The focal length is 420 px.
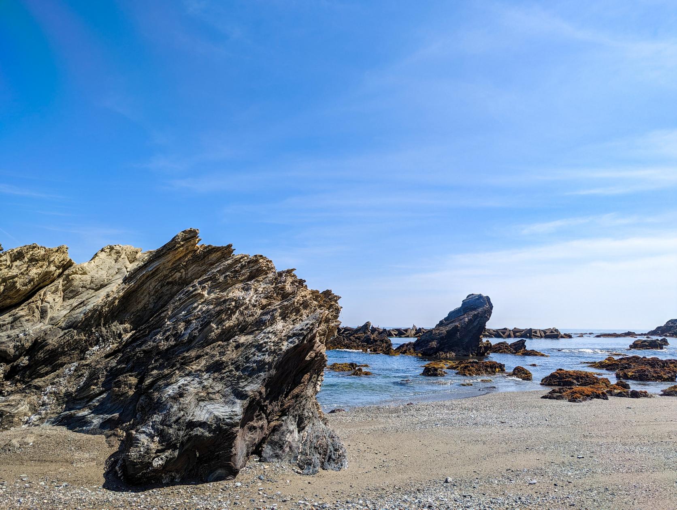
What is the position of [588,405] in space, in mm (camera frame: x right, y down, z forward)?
(15354, 9234, 25656)

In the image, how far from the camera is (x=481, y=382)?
4122 centimetres

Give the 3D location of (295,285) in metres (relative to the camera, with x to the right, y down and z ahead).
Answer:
(-1.73, 1.23, 16.78)

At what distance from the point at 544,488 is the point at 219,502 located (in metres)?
8.88

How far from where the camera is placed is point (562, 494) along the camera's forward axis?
11.4 metres

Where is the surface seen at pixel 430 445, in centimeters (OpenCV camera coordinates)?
(369, 767, 1686)

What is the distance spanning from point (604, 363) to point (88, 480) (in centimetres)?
5974

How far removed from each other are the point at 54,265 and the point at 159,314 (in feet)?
21.2

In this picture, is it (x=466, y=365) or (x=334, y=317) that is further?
(x=466, y=365)

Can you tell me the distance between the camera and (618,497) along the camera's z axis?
1122cm

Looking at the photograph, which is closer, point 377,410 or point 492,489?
point 492,489

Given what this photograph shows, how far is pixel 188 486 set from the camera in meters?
10.4

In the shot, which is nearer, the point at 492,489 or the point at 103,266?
the point at 492,489

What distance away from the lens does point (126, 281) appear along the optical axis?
58.6 ft

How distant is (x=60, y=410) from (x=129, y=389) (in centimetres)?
269

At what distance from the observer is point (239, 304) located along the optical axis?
47.4 feet

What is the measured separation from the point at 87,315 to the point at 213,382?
25.2 feet

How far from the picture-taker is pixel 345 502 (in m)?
10.6

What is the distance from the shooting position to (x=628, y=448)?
1592 centimetres

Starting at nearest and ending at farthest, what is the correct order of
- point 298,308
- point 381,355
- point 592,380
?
point 298,308 → point 592,380 → point 381,355

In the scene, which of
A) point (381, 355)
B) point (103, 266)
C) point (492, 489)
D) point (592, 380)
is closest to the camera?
point (492, 489)

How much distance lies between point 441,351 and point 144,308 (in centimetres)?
6523

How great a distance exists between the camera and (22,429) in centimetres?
1268
